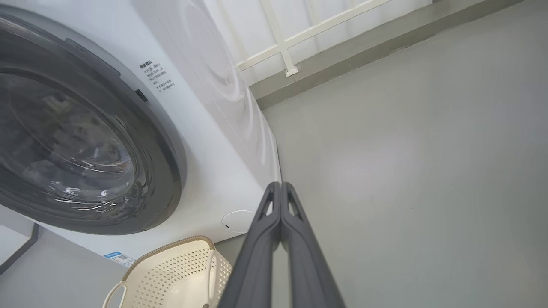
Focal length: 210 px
For this image, determine the depth of the white washing machine @ <214, 141>. Report lengths in centimeters. No need to be exact.
39
Compute the norm of the vector from the white railing @ <280, 40> to the surface at <117, 238>. Report lengths in centimeters. No need to be exact.
98
I'd like the distance from the camera to the cream basket @ <171, 273>. Report lengths in centimeters. No need to be exact.
56
What is the distance between the camera and the white railing @ <280, 40>? Report lengths in centimeters. No need to be exact.
99
